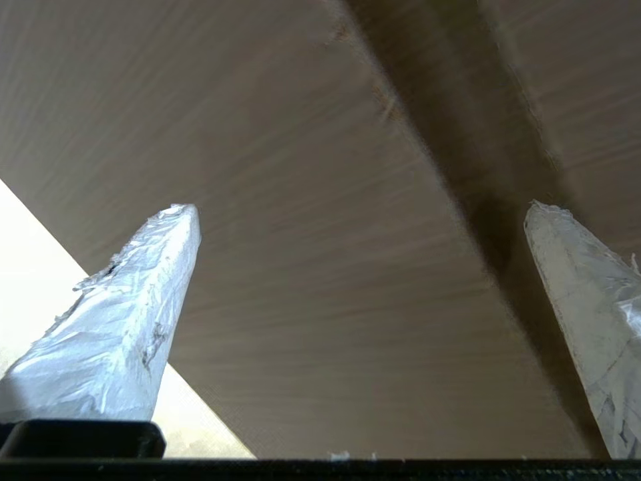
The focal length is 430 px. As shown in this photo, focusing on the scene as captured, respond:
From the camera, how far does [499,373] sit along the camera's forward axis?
0.578 feet

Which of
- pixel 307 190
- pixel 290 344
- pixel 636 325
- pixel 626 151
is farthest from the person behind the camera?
pixel 290 344

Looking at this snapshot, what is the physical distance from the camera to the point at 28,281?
425 mm

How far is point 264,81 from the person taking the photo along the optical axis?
142 mm

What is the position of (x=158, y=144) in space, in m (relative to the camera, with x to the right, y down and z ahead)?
(-0.068, -0.040, 0.181)

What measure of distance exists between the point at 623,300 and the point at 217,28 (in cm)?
13.4

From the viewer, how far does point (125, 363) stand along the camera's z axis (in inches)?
2.95

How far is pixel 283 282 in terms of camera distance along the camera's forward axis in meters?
0.200

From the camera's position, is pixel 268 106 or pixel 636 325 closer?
pixel 636 325

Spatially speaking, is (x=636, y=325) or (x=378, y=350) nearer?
(x=636, y=325)

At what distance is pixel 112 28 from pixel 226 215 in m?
0.081

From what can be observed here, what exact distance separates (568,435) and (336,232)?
13.3 cm

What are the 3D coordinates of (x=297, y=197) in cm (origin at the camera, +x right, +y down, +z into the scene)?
(-0.9, -1.7, 16.6)

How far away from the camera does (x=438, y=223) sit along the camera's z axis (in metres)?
0.147

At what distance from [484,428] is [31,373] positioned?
194 millimetres

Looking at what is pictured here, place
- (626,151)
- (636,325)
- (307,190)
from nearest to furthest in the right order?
(636,325) → (626,151) → (307,190)

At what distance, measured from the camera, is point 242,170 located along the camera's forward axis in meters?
0.170

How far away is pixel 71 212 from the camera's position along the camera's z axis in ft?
0.805

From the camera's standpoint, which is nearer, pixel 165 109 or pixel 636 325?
pixel 636 325

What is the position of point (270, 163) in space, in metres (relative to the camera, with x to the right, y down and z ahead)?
(-0.019, -0.029, 0.162)

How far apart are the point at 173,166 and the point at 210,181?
1.9 centimetres

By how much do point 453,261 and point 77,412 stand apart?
4.89 inches

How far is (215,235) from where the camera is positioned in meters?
0.201
